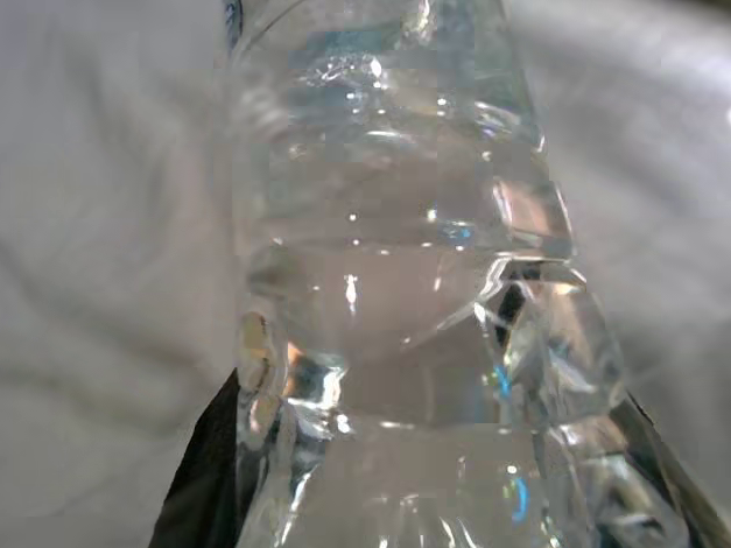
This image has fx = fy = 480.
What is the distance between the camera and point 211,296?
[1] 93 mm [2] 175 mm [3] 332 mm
2
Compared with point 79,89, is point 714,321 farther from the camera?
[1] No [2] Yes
1
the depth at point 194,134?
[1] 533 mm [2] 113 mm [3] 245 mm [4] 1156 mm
3
